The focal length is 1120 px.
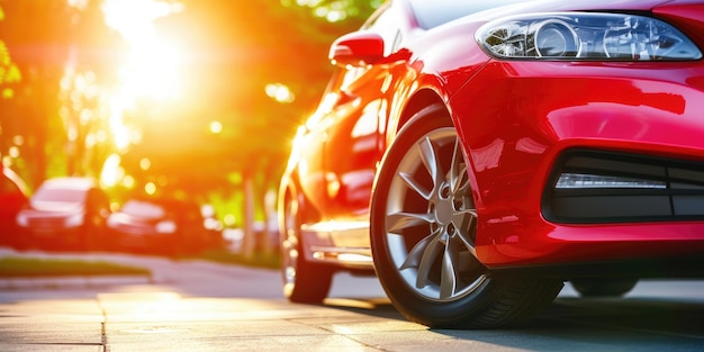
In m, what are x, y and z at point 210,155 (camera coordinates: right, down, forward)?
(-3.16, -0.45, 25.05)

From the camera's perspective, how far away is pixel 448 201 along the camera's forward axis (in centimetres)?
423

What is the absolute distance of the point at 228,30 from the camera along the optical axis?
20.5m

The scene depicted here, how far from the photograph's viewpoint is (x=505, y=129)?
3.75 m

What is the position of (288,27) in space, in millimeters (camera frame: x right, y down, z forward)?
(-1162, -2714, 20484)

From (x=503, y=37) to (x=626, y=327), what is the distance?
1368 millimetres

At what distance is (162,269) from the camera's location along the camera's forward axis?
60.5 feet

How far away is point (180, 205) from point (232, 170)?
61.9 inches

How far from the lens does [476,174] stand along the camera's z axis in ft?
12.8

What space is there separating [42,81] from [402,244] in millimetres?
13197

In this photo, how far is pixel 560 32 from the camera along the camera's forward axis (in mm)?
3715

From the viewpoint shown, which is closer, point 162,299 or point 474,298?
point 474,298

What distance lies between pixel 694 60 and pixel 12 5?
12515 millimetres

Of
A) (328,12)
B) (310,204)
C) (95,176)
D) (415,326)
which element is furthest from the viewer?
(95,176)

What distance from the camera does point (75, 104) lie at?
103 ft

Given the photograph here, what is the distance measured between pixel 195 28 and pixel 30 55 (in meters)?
4.79

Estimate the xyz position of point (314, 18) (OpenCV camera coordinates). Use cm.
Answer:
(-70, -293, 2084)

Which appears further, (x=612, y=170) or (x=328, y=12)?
(x=328, y=12)

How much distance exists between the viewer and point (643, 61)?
11.7 ft

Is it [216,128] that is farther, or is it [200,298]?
[216,128]

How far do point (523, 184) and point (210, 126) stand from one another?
64.2 ft

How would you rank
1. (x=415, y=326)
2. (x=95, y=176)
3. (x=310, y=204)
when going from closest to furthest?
(x=415, y=326), (x=310, y=204), (x=95, y=176)

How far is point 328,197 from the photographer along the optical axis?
6.06 m
